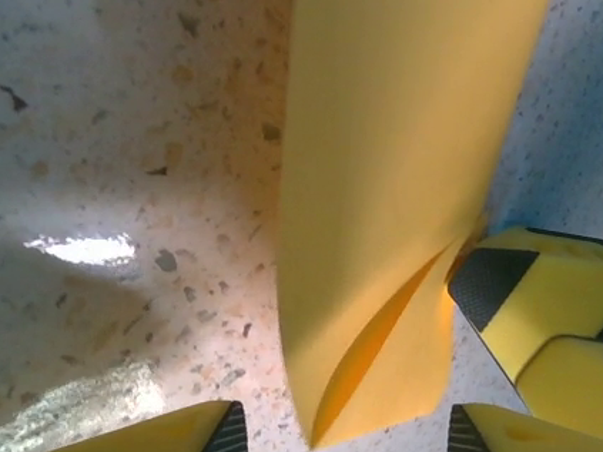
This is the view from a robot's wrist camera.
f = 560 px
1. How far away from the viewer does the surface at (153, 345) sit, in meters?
0.10 meters.
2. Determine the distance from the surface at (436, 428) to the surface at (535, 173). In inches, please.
5 inches.
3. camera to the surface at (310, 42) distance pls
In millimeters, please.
86 millimeters.
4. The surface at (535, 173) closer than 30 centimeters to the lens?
Yes.
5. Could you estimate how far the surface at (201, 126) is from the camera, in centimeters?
8 centimeters.
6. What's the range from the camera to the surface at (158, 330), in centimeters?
10 centimeters.
